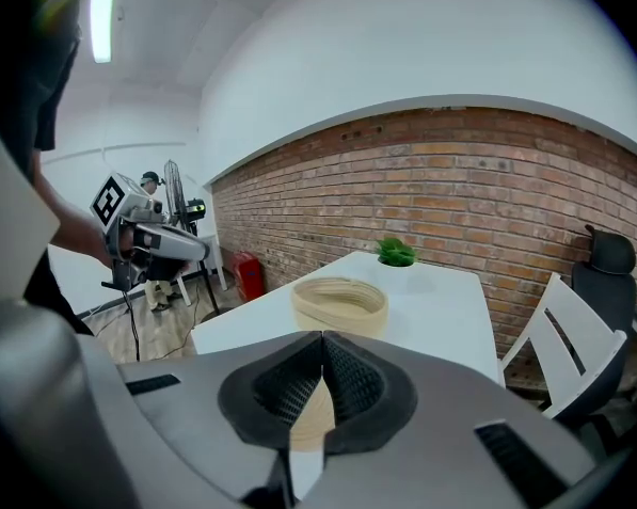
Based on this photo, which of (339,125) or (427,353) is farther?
(339,125)

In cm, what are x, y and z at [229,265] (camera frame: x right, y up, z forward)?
(-140.0, -16.9, 237.9)

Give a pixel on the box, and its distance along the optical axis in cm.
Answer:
[341, 305], 41.7 cm

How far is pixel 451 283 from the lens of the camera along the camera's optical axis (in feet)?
1.566

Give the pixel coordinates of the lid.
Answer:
[314, 416]

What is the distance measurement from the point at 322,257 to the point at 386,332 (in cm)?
77.7

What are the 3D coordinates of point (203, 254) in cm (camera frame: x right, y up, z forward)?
(-15.5, 0.0, 19.2)

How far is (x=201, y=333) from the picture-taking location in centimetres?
32.9

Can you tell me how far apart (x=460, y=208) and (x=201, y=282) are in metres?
3.033

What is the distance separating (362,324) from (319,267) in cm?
84.9

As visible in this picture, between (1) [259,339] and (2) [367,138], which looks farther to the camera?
(2) [367,138]

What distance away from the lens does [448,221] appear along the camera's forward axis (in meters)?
0.571

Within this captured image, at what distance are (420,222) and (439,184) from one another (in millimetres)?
187

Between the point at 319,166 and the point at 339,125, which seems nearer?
the point at 339,125

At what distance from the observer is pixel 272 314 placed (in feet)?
1.353

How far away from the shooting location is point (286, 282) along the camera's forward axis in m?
1.434

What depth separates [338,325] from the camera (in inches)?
11.33

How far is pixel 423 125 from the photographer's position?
0.515 metres

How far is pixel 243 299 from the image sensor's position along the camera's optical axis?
5.479ft
